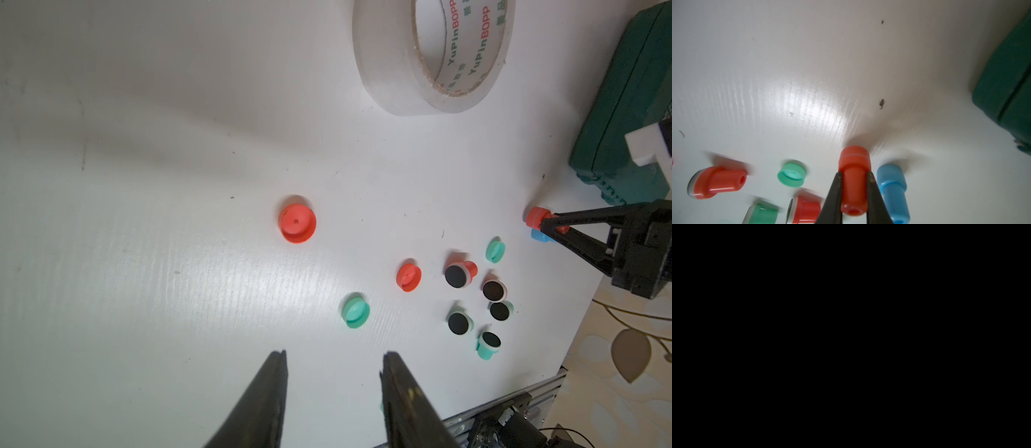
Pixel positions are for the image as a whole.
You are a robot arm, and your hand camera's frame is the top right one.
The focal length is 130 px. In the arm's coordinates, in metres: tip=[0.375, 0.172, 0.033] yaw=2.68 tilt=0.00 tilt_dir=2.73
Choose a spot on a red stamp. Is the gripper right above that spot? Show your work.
Red stamp: pixel (854, 158)
Spot straight below the gripper: (855, 181)
Error right in the image: about -0.001 m
Error up in the image: about 0.015 m
Image right, in the arm's axes = (cos(yaw), sin(yaw)) = (cos(2.68), sin(2.68)) = (-0.895, 0.445)
Image up, in the arm's axes = (-sin(yaw), cos(yaw)) = (-0.445, -0.895)
Move = error right * image right + error up * image up = -0.001 * (-0.895, 0.445) + 0.015 * (-0.445, -0.895) = (-0.006, -0.014) m
Goal = tip + move = (0.375, 0.172) + (-0.006, -0.014) = (0.369, 0.158) m
Length of the move = sqrt((-0.006)^2 + (-0.014)^2) = 0.015 m
Lined up (within 0.02 m)? 0.015 < 0.02, so yes
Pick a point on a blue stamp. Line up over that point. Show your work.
Blue stamp: pixel (891, 180)
Spot straight below the gripper: (855, 181)
Error right in the image: about 0.032 m
Error up in the image: about -0.013 m
Image right, in the arm's axes = (cos(yaw), sin(yaw)) = (cos(2.68), sin(2.68)) = (-0.895, 0.445)
Image up, in the arm's axes = (-sin(yaw), cos(yaw)) = (-0.445, -0.895)
Move = error right * image right + error up * image up = 0.032 * (-0.895, 0.445) + (-0.013) * (-0.445, -0.895) = (-0.023, 0.026) m
Goal = tip + move = (0.375, 0.172) + (-0.023, 0.026) = (0.352, 0.198) m
Length of the move = sqrt((-0.023)^2 + 0.026^2) = 0.035 m
Already lined up (within 0.02 m)? 0.035 >= 0.02, so no
